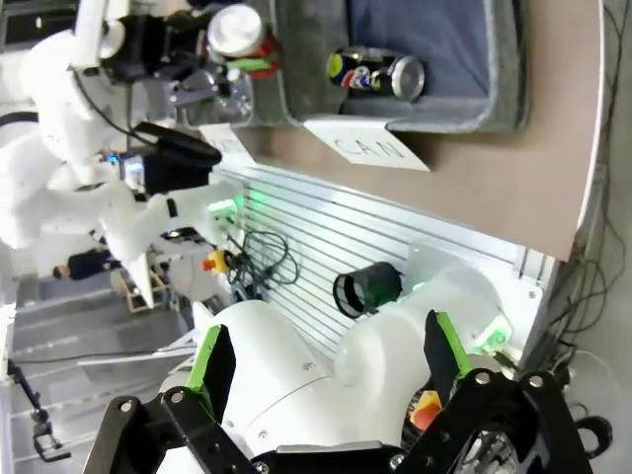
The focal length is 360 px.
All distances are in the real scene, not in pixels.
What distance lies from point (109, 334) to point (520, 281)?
4805 millimetres

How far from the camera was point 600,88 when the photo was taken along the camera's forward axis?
22.5cm

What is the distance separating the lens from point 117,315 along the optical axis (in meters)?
4.464

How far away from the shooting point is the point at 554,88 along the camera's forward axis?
26.0cm

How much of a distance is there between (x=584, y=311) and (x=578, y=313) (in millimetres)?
23

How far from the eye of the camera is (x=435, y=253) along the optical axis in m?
0.566

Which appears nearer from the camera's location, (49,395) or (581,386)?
(581,386)

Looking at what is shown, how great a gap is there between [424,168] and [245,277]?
0.832 m

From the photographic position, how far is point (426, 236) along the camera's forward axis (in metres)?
0.576

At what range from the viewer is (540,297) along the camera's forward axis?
432 millimetres

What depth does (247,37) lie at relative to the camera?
275 millimetres

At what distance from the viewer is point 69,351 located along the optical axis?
3530 mm

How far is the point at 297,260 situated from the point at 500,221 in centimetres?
60.4

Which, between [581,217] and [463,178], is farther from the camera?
[463,178]

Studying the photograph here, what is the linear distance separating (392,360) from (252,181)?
29.55 inches

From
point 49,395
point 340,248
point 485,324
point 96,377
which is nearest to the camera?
point 485,324

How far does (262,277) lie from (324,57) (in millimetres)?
713

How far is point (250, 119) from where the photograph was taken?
0.508 metres

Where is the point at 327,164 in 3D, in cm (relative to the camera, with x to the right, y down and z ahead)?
(1.6, -11.9, 53.0)

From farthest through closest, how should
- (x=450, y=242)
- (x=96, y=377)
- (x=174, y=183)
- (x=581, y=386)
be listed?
(x=96, y=377) → (x=174, y=183) → (x=581, y=386) → (x=450, y=242)

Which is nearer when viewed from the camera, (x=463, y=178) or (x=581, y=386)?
(x=463, y=178)

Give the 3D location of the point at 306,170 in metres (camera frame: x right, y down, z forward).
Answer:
(-0.016, -0.119, 0.572)

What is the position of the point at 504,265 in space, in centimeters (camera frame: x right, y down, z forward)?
(26.9, 3.0, 47.0)
